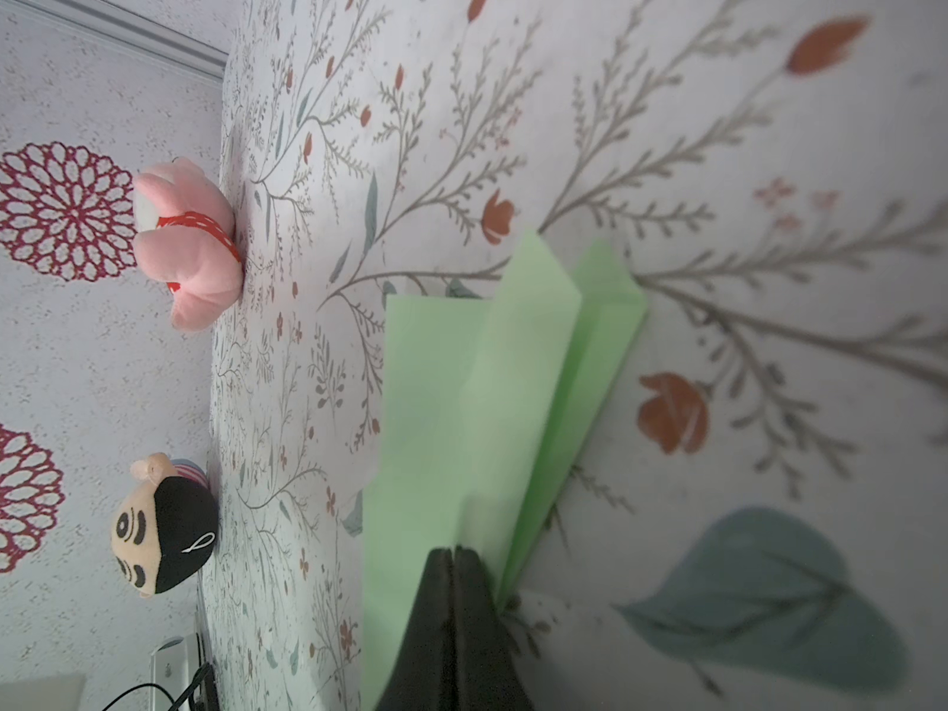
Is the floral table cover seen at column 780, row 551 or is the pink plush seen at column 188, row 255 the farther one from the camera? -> pink plush
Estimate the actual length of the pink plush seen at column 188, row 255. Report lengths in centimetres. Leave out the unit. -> 15.6
